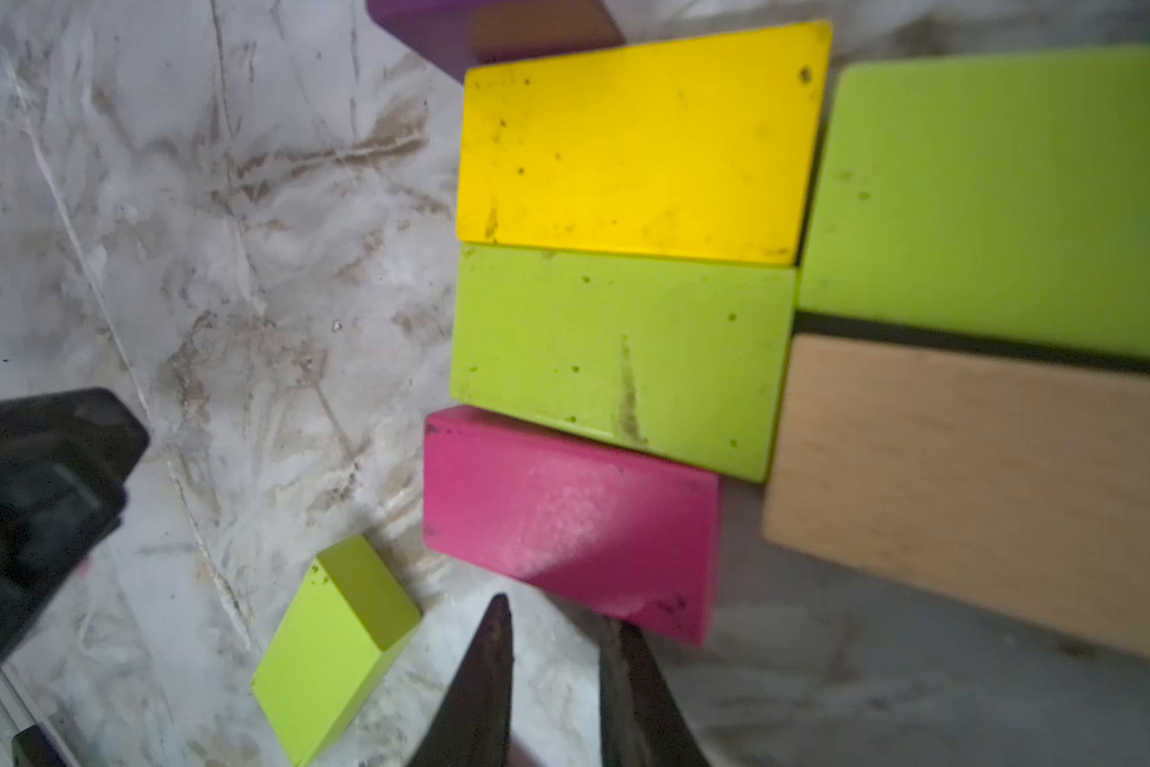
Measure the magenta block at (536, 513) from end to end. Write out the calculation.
True span ≈ 5.8 cm
Opposite edges: (424, 483), (715, 561)
Span in pixels = √((715 − 424)² + (561 − 483)²) = 301 px
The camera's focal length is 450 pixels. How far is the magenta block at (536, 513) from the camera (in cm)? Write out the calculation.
Distance = focal length × true span ÷ span in pixels = 450 × 5.8 ÷ 301 = 8.7 cm
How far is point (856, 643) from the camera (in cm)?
7.6
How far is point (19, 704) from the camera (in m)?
0.304
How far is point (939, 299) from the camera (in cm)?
5.6
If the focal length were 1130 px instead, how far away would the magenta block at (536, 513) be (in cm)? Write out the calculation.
Distance = focal length × true span ÷ span in pixels = 1130 × 5.8 ÷ 301 = 21.8 cm
